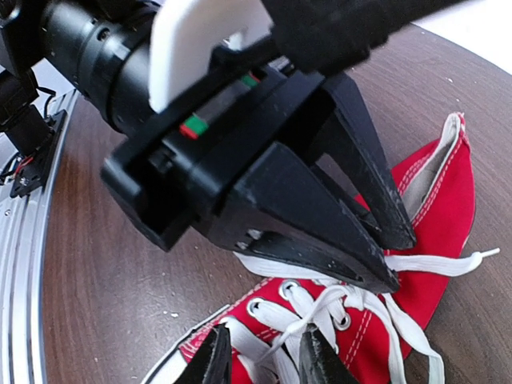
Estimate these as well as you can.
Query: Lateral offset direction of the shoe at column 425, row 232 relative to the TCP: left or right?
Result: Right
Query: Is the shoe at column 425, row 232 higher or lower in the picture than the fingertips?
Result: Higher
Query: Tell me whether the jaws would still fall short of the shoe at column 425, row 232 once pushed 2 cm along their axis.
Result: Yep
